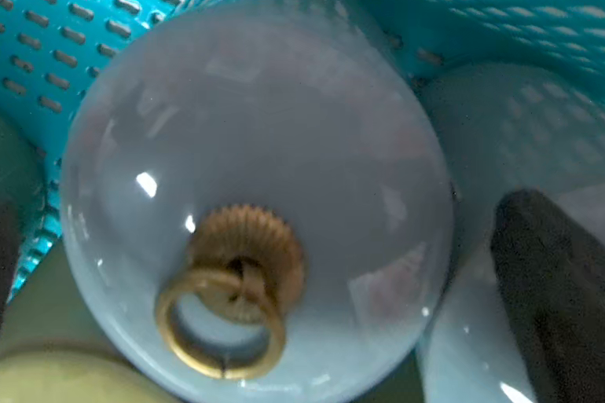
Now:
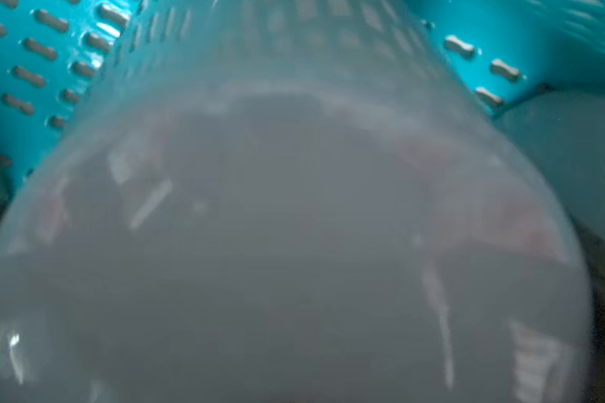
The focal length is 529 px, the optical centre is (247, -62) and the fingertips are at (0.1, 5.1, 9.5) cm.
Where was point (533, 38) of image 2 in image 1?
[457, 29]
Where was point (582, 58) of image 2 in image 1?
[492, 40]
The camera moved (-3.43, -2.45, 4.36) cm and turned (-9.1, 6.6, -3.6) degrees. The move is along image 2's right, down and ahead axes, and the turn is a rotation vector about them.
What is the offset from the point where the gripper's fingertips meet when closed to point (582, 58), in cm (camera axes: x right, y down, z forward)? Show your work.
Same point in image 1: (492, 40)
Lens distortion: small
Corrected for the turn = (492, 40) rotated by (9.1, -6.6, 3.6) degrees = (414, -36)
Disparity in x = 414 - 582 = -168 px
Pixels from centre = 414 - 247 = 167 px
Depth = (focal length · move right - pixels from centre · move ahead) / disparity = (529 · (-3.43) - 167 · 4.36) / (-168) = (-1814.47 - 728.12) / (-168) = -2542.59 / (-168) = 15.1 cm
Right of the camera ≈ 9.6 cm
Down from the camera ≈ 3.2 cm
From the fingertips = (right, down, depth) - fingertips = (9.6, 3.2, 15.1) - (0.1, 5.1, 9.5) = (9.5, -1.9, 5.6) cm
Is that point where the fingertips would close? no
